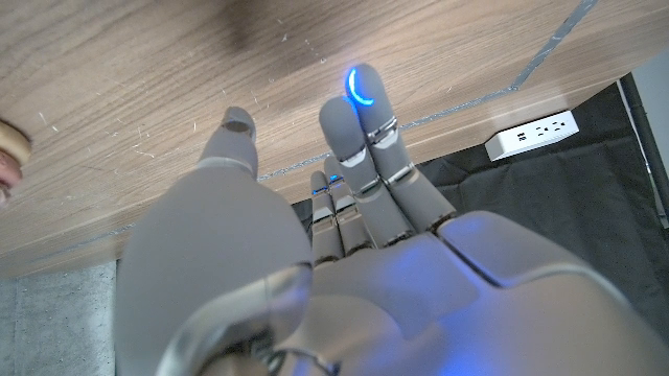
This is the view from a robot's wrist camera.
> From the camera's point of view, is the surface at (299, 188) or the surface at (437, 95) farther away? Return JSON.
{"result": "surface at (299, 188)"}
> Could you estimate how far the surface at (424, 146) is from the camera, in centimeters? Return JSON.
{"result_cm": 47.1}
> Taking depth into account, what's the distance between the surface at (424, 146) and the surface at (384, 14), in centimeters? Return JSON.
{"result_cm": 35.0}
